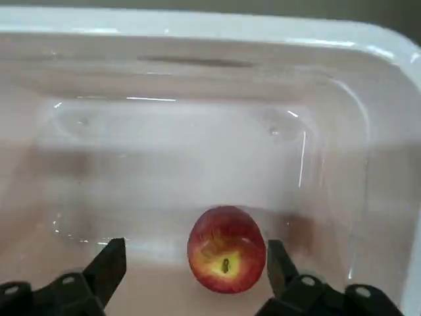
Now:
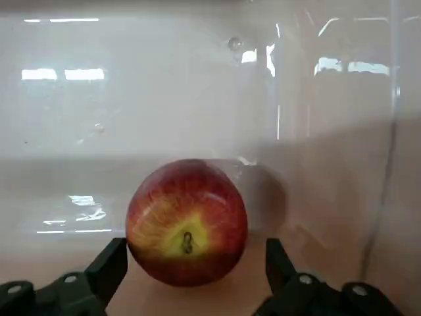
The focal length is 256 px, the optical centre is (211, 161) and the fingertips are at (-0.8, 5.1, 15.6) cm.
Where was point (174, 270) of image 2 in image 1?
[216, 282]
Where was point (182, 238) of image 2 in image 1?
[222, 262]
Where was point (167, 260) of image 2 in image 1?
[212, 276]
